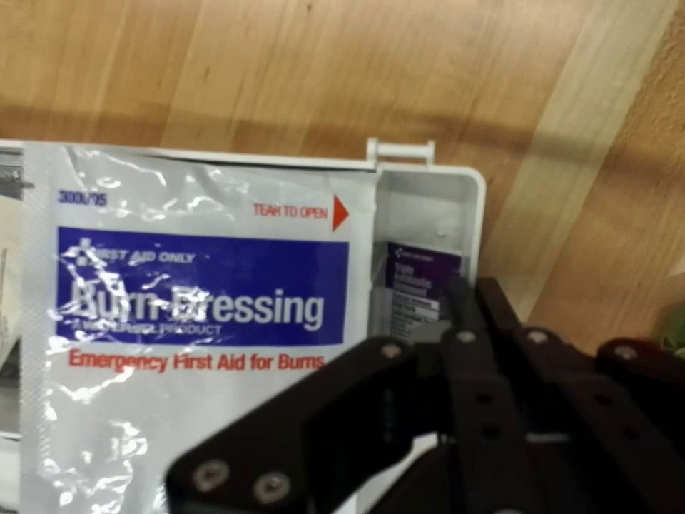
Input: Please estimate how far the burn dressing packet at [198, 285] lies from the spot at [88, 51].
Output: 11.4 centimetres.
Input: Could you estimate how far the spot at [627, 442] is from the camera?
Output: 8.2 centimetres.
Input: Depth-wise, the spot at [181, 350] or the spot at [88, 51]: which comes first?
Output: The spot at [181, 350].
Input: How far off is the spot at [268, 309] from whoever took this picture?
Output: 16.9 centimetres.
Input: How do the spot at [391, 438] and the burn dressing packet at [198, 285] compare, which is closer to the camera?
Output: The spot at [391, 438].
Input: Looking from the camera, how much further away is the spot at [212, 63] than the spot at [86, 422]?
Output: 2.8 centimetres.
